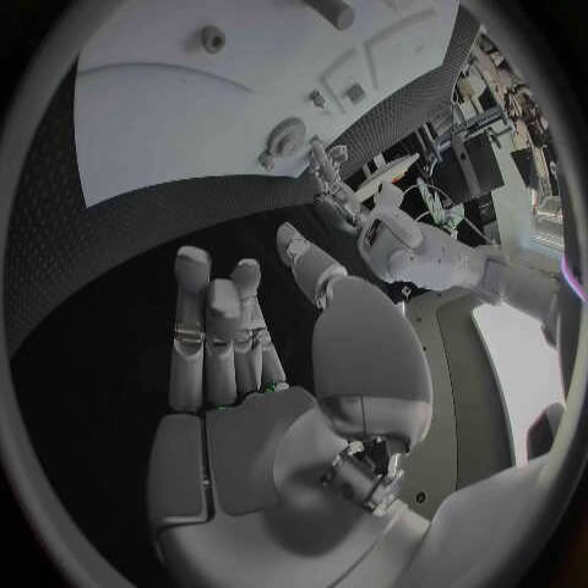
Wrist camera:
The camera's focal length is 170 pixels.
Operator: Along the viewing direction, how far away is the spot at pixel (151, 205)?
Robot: About 14.7 centimeters.
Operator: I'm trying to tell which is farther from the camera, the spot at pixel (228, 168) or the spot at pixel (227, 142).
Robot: The spot at pixel (228, 168).
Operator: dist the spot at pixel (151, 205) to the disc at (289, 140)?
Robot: About 19.4 centimeters.
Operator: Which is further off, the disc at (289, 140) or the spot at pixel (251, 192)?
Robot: The spot at pixel (251, 192).
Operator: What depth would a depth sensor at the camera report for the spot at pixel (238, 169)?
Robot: About 20.8 centimeters.
